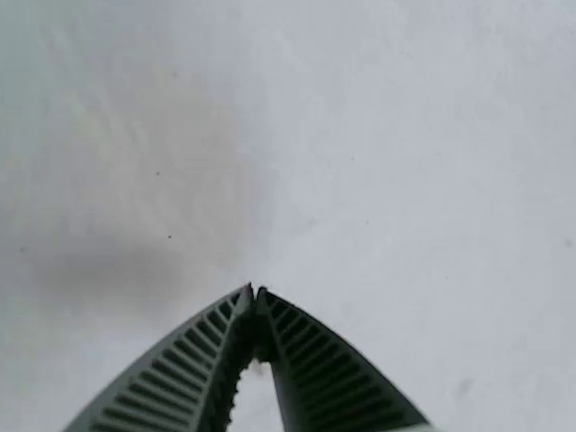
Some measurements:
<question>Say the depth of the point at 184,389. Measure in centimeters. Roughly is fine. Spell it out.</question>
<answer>nine centimetres</answer>
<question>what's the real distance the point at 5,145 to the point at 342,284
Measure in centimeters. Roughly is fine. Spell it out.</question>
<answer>ten centimetres</answer>
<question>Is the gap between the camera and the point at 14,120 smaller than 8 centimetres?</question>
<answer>no</answer>
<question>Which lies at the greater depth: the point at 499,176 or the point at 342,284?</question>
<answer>the point at 499,176</answer>
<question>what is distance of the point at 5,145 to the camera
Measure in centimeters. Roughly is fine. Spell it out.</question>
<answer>twelve centimetres</answer>
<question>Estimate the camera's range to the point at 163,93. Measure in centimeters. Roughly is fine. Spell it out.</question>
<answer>thirteen centimetres</answer>
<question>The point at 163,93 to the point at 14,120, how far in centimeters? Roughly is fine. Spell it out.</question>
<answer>four centimetres</answer>
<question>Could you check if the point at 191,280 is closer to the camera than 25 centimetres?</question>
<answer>yes</answer>
